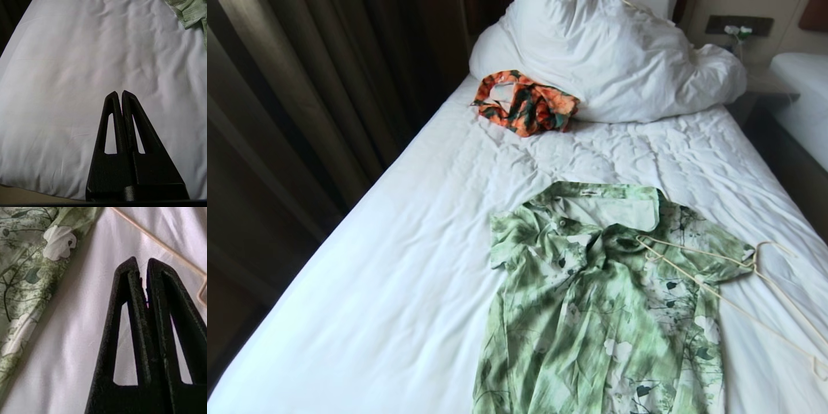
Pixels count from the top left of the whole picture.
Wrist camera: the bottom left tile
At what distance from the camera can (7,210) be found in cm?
42.8

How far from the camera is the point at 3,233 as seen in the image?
1.298 ft

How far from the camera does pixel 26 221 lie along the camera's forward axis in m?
0.405

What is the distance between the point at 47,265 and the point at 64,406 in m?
0.138

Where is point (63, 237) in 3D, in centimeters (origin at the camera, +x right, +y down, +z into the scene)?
(-4.2, -7.8, 39.0)

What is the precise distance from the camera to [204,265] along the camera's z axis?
1.208 ft

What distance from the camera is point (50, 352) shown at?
0.345 m

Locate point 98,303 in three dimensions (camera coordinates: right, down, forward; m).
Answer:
(-0.005, -0.007, 0.366)

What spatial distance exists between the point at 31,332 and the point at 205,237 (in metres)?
0.201

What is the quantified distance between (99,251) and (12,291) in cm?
9.9

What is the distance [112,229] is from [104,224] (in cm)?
1.2

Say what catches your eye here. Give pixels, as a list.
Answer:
- hanger (184, 214)

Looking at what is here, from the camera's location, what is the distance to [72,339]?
13.76 inches

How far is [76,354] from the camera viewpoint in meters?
0.341

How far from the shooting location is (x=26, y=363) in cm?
34.1
